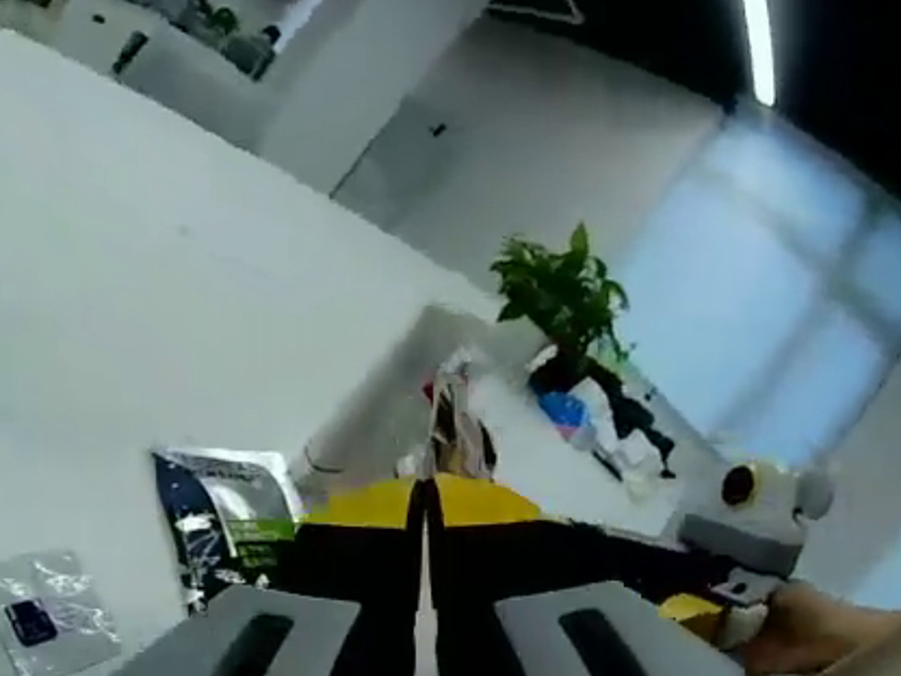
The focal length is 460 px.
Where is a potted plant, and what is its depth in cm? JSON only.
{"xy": [568, 293], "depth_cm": 105.7}
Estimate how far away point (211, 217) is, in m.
0.63
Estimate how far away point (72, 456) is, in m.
0.21
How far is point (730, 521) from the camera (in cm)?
17.9
